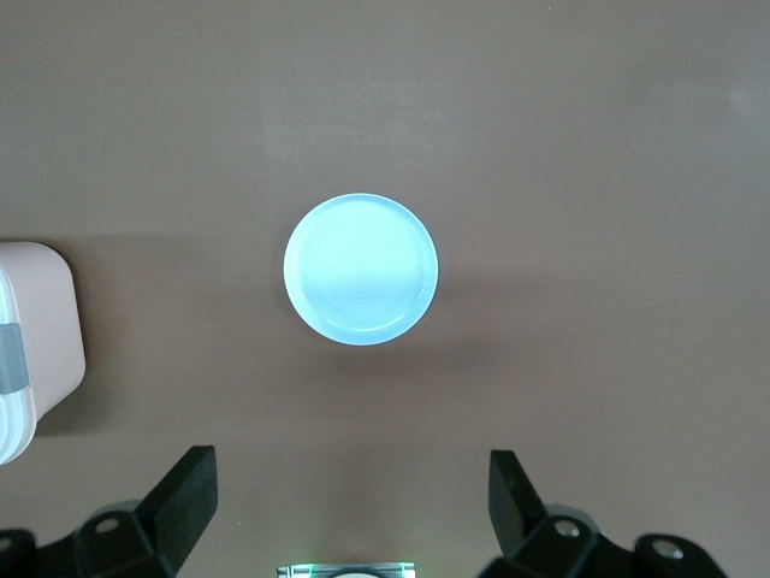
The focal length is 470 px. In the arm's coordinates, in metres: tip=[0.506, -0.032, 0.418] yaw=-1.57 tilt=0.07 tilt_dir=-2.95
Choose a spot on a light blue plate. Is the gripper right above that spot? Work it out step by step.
Light blue plate: at (359, 261)
Where the gripper would land: (371, 278)
Error right in the image ≈ -0.014 m
Error up in the image ≈ 0.021 m
Image right, in the arm's axes = (cos(yaw), sin(yaw)) = (cos(-1.57), sin(-1.57)) = (0.001, -1.000)
Image up, in the arm's axes = (-sin(yaw), cos(yaw)) = (1.000, 0.001)
Move = error right × image right + error up × image up = -0.014 × (0.001, -1.000) + 0.021 × (1.000, 0.001) = (0.021, 0.014) m
Target = tip + move = (0.506, -0.032) + (0.021, 0.014) = (0.527, -0.018) m
Length of the move = √(0.021² + 0.014²) = 0.025 m
Lined up (within 0.02 m)? 0.025 ≥ 0.02, so no
